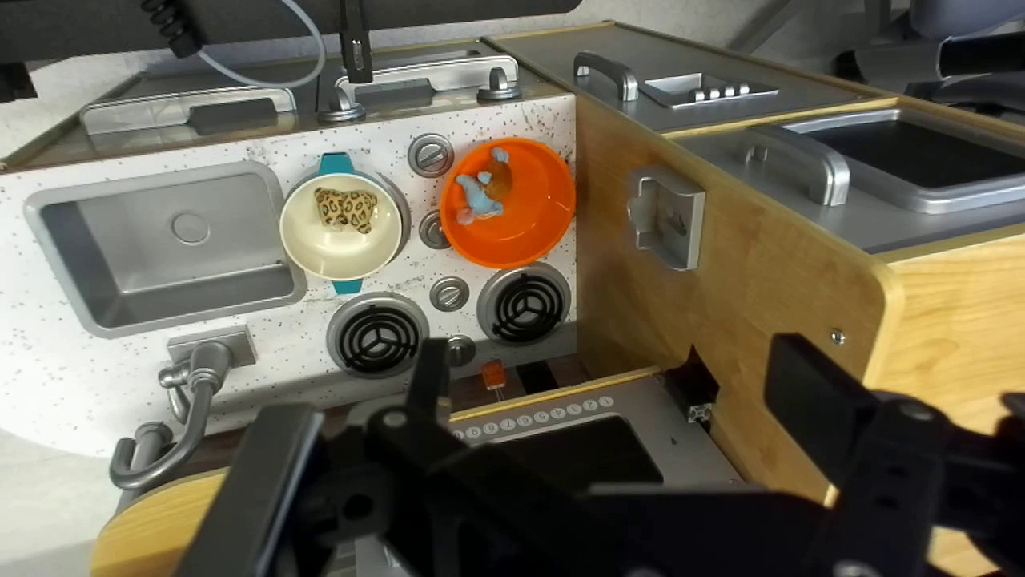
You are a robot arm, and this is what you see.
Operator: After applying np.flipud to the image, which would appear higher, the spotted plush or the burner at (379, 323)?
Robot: the burner
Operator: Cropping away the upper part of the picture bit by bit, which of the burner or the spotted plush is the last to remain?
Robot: the burner
